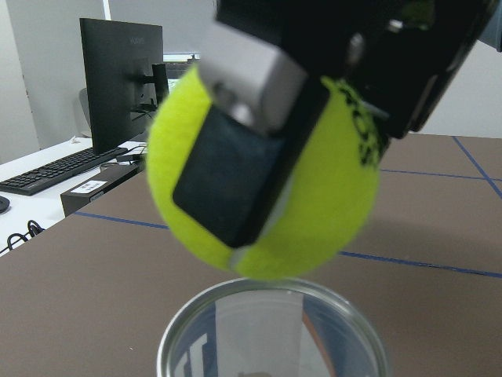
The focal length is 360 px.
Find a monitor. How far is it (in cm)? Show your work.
Position in the image: (126, 78)
Edges: (120, 22), (132, 138)
Span in pixels = √((132 − 120)² + (138 − 22)²) = 117 px
Real span ≈ 31.1 cm
Distance from the camera = focal length × real span / span in pixels = 360 × 31.1 / 117 = 95.7 cm
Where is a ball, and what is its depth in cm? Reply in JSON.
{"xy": [323, 207], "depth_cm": 10.4}
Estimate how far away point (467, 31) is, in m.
0.121
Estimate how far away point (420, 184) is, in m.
0.801
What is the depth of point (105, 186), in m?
0.904
